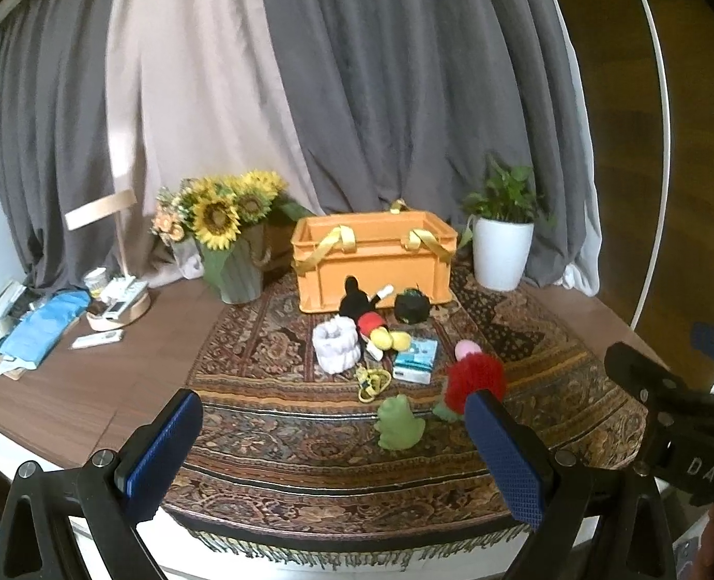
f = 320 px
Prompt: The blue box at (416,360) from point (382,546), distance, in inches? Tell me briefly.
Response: ~9.9 inches

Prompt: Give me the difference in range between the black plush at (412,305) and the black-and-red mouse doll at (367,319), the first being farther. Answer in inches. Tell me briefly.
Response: The black plush at (412,305) is farther by 2.9 inches.

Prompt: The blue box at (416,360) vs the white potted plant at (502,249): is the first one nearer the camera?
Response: yes

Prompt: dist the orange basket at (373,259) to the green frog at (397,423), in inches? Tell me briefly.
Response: Somewhere around 12.1 inches.

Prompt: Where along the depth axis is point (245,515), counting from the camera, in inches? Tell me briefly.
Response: The camera is 9.6 inches from point (245,515).

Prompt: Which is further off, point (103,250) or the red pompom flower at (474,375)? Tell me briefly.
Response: It's point (103,250).

